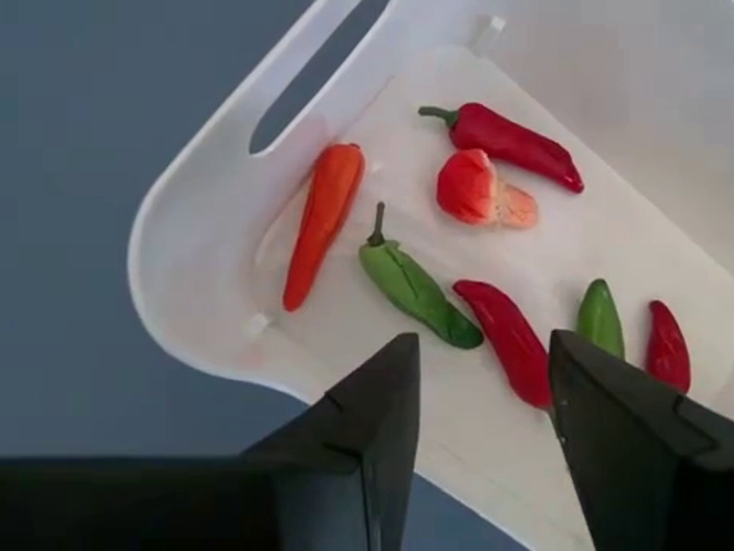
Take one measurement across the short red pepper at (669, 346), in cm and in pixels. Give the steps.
Actual size ≈ 1.4 cm
Edges: (647, 346), (685, 346)
Apparent size = 685 − 647 = 38 px
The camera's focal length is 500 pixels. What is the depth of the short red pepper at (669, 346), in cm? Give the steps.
Depth = focal length × actual size / apparent size = 500 × 1.4 / 38 = 18.4 cm
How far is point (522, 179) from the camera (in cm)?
19.1
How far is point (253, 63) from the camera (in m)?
0.172
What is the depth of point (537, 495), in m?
0.187
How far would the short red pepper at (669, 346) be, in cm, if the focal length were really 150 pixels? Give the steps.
Depth = focal length × actual size / apparent size = 150 × 1.4 / 38 = 5.5 cm
